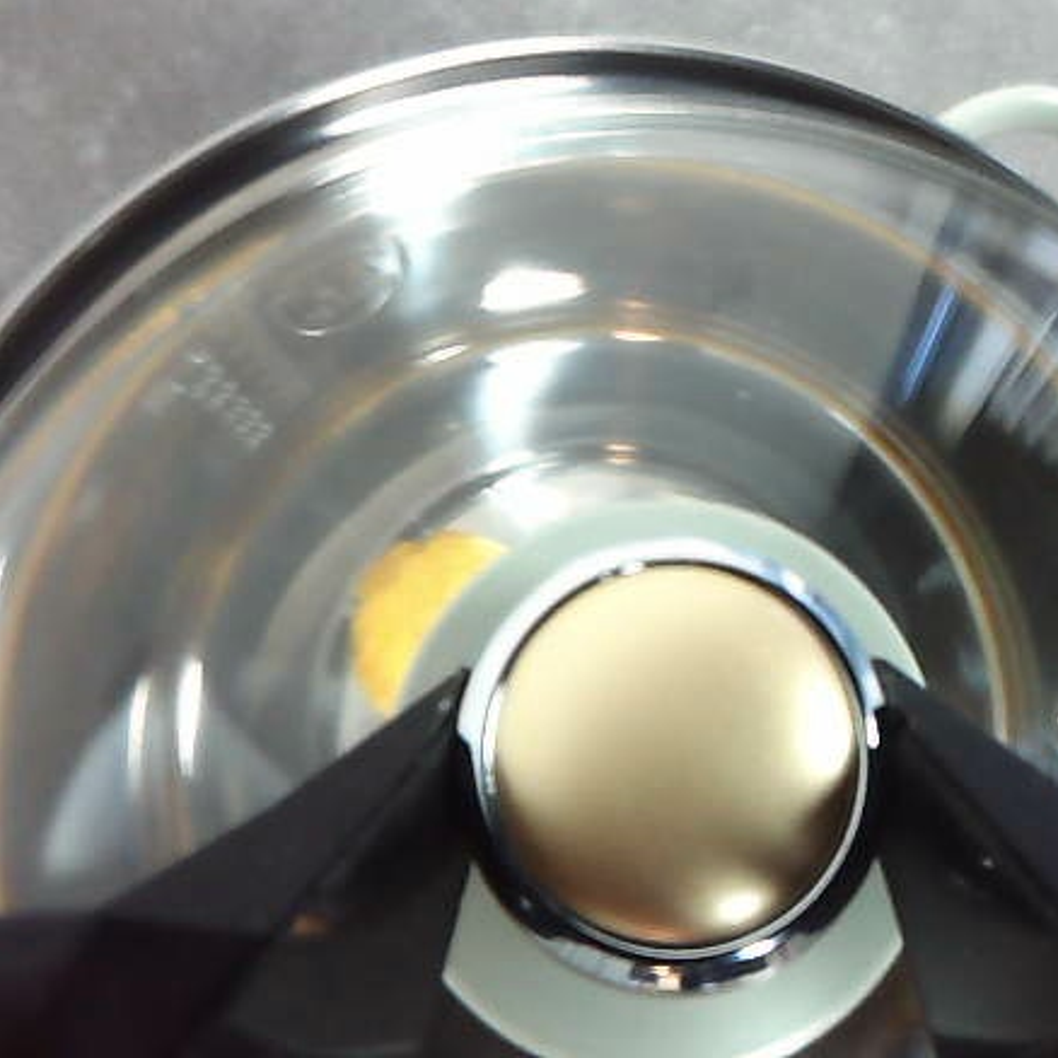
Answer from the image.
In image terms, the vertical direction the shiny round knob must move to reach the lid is up.
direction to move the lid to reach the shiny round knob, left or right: right
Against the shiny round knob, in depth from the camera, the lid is farther.
